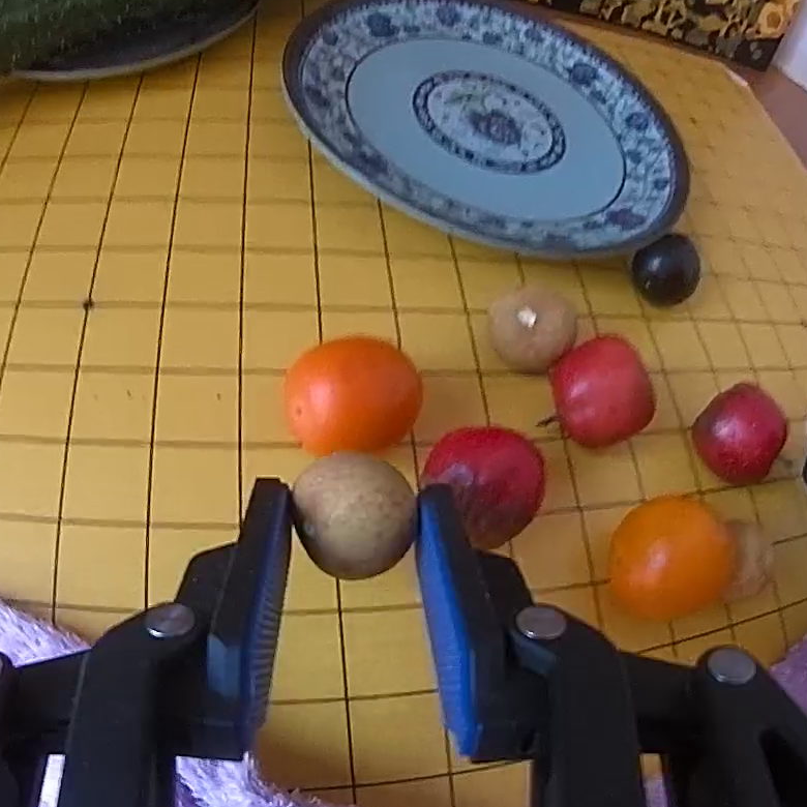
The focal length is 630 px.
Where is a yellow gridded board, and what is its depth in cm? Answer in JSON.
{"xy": [93, 281], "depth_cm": 18.6}
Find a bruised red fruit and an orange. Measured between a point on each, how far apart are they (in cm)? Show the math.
Bruised red fruit: at (496, 473), depth ~ 14.1 cm
Orange: at (352, 394), depth ~ 14.7 cm
Difference across the image ~ 3.8 cm
Depth difference = 14.7 - 14.1 = 0.6 cm
Total distance = sqrt(difference across the image**2 + depth difference**2) = sqrt(3.8**2 + 0.6**2) = 3.8 cm
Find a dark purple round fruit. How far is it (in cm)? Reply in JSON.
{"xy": [662, 268], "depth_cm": 20.1}
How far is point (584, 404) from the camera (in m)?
0.162
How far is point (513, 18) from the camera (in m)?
0.288
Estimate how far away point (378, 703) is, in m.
0.133
